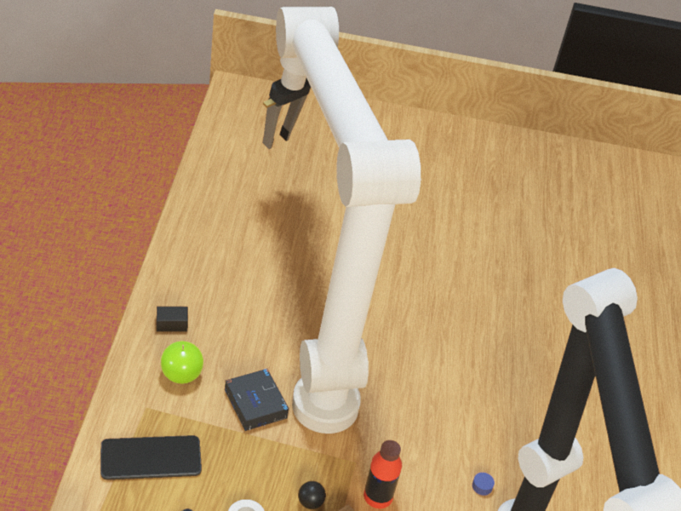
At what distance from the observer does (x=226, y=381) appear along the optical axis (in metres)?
1.876

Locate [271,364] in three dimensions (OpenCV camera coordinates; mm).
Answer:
(-118, 186, 1949)

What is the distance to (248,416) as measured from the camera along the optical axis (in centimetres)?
183.0

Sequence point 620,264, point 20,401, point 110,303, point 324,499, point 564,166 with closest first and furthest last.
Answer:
point 324,499 → point 620,264 → point 564,166 → point 20,401 → point 110,303

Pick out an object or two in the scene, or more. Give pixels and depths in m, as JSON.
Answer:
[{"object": "cap", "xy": [483, 484], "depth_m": 1.809}, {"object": "block", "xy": [172, 318], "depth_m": 1.954}]

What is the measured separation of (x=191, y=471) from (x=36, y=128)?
2253 millimetres

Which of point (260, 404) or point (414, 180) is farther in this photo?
point (260, 404)

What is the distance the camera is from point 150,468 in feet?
5.763

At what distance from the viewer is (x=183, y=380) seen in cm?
186.4

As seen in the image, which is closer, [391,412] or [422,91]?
[391,412]

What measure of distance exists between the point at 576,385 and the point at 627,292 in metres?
0.157

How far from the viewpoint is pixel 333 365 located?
177.1cm

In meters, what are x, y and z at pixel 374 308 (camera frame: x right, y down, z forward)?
(0.062, 0.096, 2.076)

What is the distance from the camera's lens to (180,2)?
3793 mm

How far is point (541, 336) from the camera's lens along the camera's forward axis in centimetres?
208.0

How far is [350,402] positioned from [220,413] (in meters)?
0.212

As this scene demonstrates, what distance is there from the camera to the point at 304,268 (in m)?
2.126

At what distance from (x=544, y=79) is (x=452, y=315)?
2.104 feet
